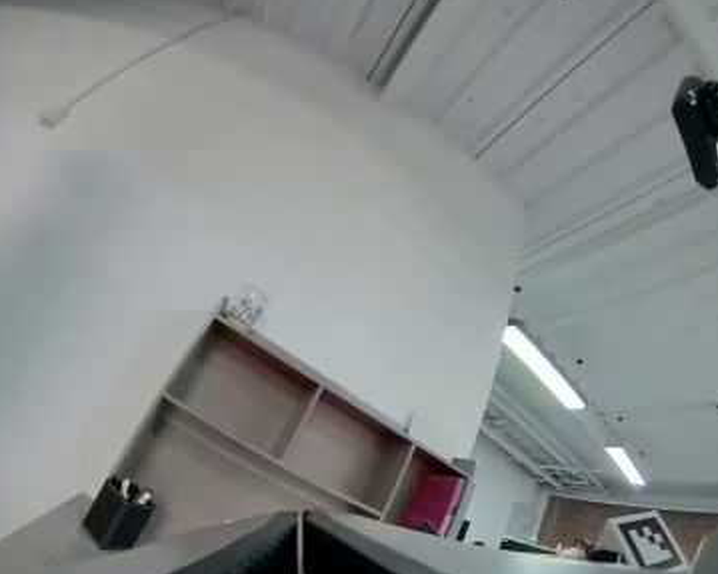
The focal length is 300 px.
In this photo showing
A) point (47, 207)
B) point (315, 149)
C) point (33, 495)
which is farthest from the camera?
point (315, 149)

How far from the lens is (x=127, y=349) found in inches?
24.70

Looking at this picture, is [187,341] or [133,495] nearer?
[133,495]

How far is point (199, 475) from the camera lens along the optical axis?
0.583 m

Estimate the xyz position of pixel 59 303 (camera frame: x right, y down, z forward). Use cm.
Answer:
(-79.6, -1.1, 58.6)

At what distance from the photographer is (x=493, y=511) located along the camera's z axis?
3.700 metres

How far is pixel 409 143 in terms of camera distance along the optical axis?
1537mm

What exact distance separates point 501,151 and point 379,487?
184.0cm

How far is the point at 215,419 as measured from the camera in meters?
0.658

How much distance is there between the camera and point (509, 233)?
64.55 inches

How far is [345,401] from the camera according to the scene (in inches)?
28.17

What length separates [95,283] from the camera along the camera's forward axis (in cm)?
65.5

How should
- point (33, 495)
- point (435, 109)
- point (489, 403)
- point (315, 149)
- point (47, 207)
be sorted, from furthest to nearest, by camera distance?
point (489, 403) → point (435, 109) → point (315, 149) → point (47, 207) → point (33, 495)

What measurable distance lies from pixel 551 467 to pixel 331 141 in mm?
5196

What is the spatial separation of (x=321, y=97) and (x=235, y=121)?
1.587ft

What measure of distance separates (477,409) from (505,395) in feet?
8.689

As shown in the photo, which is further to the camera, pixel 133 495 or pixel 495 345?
pixel 495 345

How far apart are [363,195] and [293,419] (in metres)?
0.884

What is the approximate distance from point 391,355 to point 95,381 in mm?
877

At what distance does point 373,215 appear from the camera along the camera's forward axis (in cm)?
119.8

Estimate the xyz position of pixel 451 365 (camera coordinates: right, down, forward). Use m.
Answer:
(0.343, 0.273, 1.085)

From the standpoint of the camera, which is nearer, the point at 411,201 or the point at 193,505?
the point at 193,505

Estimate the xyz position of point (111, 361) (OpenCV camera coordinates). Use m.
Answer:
(-0.628, 0.157, 0.596)
